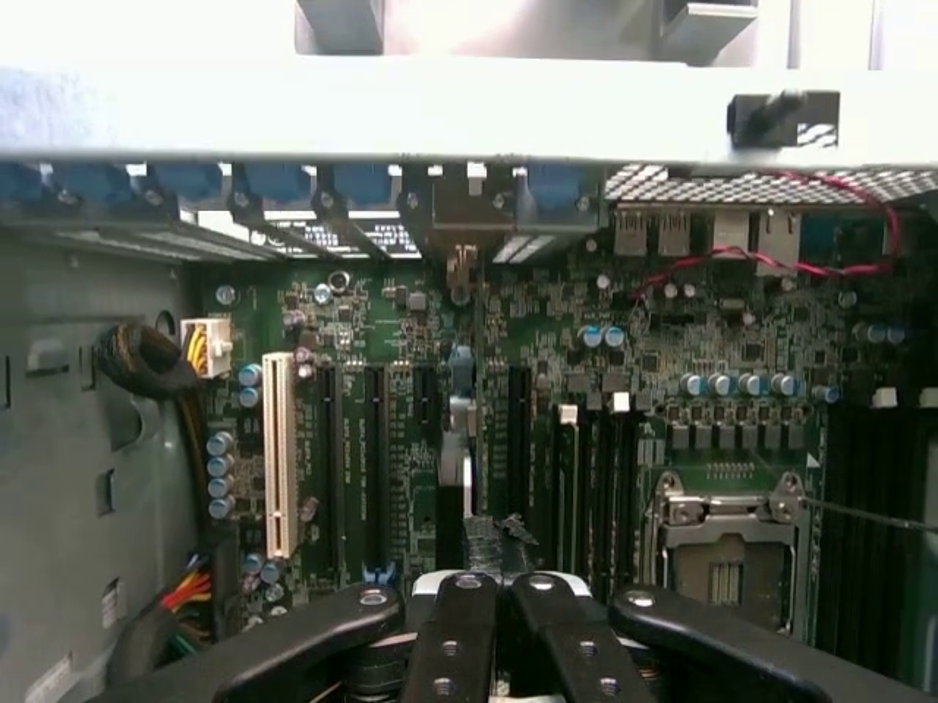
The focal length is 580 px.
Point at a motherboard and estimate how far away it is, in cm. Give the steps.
Pixel: (607, 403)
Opposite edges: (209, 416), (826, 427)
Size in the image = √((826 − 209)² + (427 − 416)²) = 617 px
Actual size ≈ 27.3 cm
Depth = focal length × actual size / size in the image = 580 × 27.3 / 617 = 25.7 cm
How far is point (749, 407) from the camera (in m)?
0.255
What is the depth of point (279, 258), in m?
0.237
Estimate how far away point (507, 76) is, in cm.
9.6
